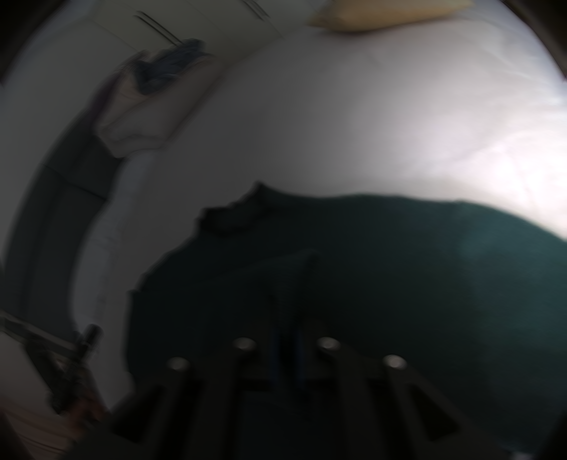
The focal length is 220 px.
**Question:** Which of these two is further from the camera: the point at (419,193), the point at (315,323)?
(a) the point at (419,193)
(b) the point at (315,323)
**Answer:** a

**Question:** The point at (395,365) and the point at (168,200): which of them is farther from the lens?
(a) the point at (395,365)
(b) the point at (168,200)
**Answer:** b

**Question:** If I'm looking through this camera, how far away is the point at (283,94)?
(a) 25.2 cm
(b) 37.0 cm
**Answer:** b

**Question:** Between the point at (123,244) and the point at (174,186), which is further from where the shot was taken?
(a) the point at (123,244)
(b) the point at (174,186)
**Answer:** a

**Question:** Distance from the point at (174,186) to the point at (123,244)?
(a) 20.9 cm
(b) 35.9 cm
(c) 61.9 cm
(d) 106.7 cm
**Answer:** b

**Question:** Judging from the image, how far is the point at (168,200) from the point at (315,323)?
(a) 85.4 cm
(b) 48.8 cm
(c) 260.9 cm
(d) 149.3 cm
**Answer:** b

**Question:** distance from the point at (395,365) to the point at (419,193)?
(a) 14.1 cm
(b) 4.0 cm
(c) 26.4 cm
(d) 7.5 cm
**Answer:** a

